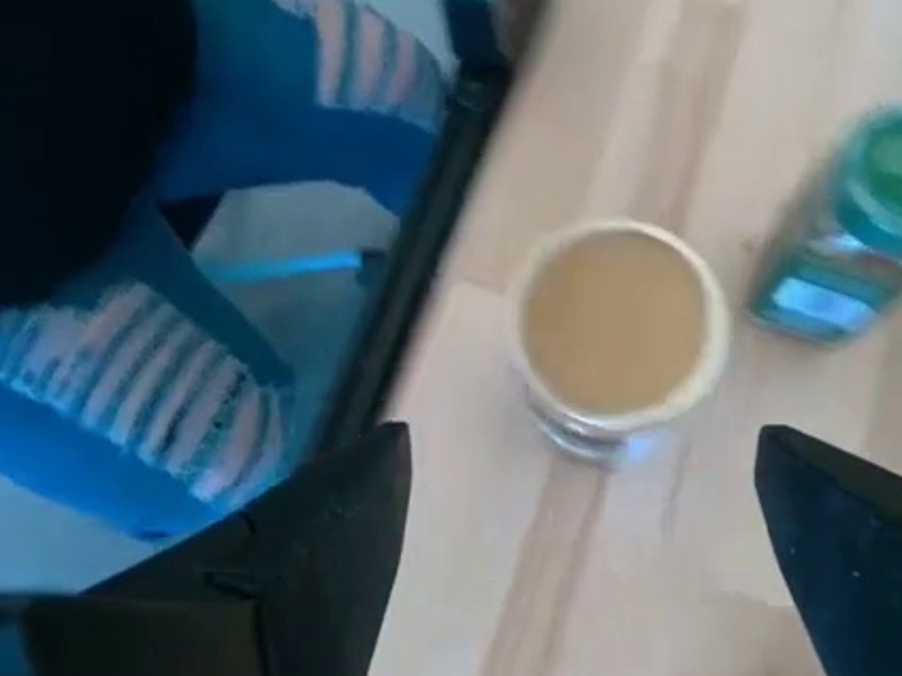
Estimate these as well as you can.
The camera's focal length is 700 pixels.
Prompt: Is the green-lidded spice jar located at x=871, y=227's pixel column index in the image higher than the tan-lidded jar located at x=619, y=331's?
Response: yes

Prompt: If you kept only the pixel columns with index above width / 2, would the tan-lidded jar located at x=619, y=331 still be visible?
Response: yes

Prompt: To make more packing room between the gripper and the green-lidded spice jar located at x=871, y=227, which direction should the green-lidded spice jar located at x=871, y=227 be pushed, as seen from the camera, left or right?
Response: right

